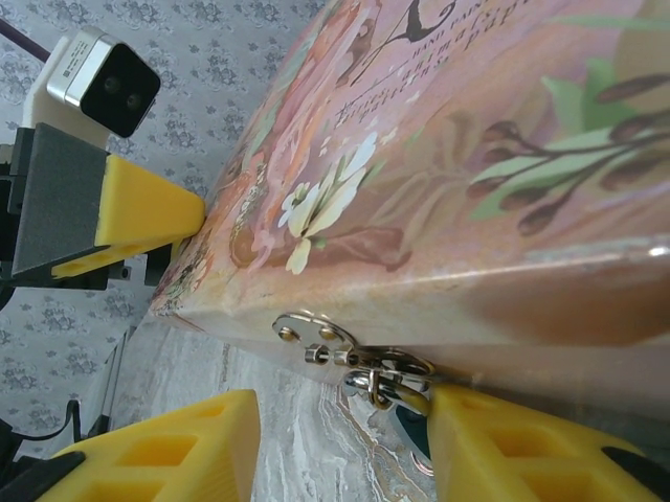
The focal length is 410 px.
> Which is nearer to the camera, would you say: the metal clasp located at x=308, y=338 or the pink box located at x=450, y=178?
the pink box
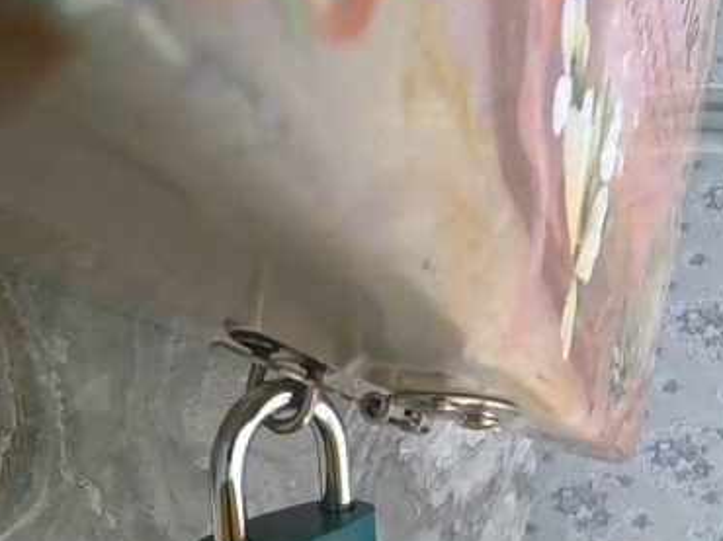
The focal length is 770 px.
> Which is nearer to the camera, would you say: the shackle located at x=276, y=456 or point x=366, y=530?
point x=366, y=530
